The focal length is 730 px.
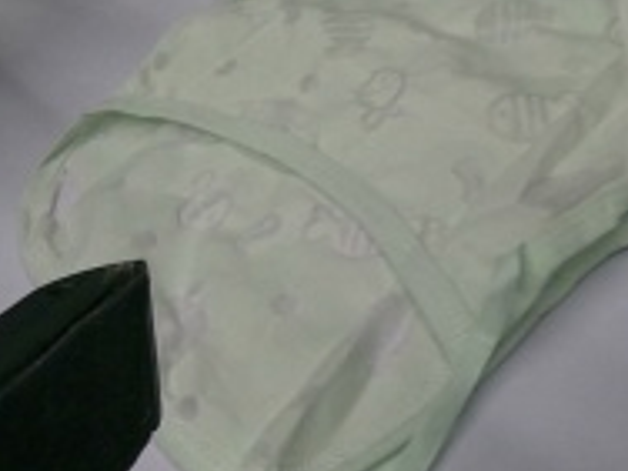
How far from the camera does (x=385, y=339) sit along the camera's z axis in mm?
211

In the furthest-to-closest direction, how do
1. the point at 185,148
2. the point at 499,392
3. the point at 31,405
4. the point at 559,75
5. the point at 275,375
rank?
the point at 185,148 → the point at 559,75 → the point at 275,375 → the point at 499,392 → the point at 31,405

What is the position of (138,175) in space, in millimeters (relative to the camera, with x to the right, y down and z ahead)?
(-67, -24, 300)

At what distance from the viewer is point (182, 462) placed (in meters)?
0.211

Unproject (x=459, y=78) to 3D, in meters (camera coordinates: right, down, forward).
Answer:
(0.055, -0.060, 0.270)

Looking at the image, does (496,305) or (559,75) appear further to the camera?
(559,75)

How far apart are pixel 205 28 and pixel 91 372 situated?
275mm

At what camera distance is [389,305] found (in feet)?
0.715

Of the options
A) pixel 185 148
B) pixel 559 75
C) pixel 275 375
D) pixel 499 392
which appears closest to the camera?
pixel 499 392

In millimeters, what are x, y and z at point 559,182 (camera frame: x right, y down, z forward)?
(80, -17, 227)

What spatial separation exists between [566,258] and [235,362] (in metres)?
0.102

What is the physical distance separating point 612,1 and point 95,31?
0.251 meters

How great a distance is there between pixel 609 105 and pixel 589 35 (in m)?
0.041

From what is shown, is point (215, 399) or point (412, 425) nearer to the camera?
point (412, 425)

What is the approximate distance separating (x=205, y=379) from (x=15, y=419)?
0.519 feet

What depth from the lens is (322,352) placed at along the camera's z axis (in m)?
0.215

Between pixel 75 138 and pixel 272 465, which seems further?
pixel 75 138

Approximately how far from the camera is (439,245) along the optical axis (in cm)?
22.4

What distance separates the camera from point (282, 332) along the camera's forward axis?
0.737 feet

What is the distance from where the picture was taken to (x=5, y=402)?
0.066 m

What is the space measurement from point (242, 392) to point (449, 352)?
0.202ft

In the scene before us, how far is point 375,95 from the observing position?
28.4 cm

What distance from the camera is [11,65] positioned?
388 mm
